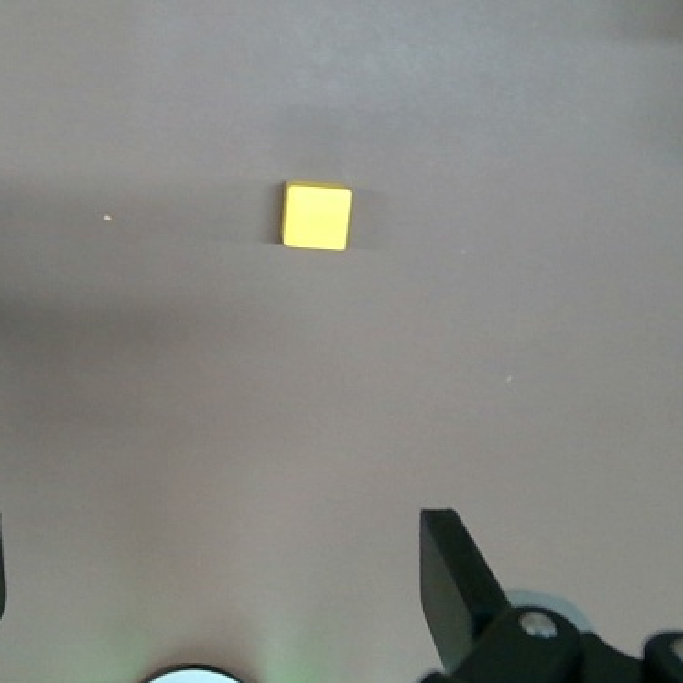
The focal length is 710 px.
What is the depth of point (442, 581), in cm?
13.1
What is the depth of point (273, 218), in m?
0.61
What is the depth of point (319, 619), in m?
0.70
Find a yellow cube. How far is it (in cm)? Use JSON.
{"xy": [317, 209], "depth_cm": 56.4}
